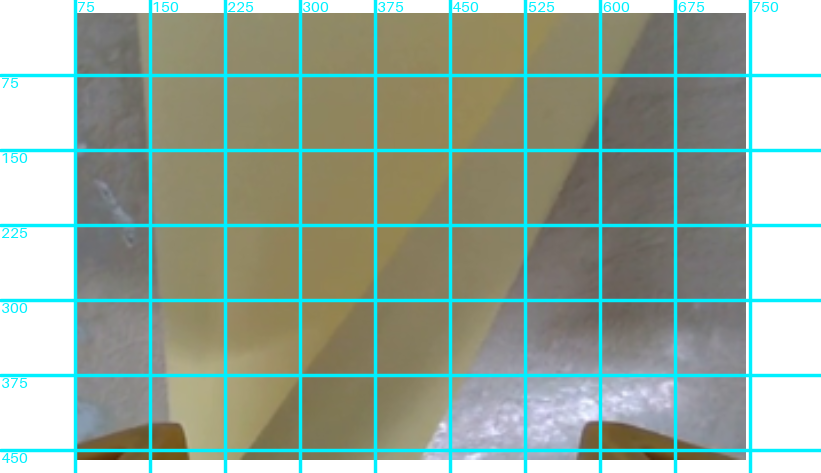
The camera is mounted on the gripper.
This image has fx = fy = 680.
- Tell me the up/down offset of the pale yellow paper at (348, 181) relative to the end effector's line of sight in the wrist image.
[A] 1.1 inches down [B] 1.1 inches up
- [B] 1.1 inches up
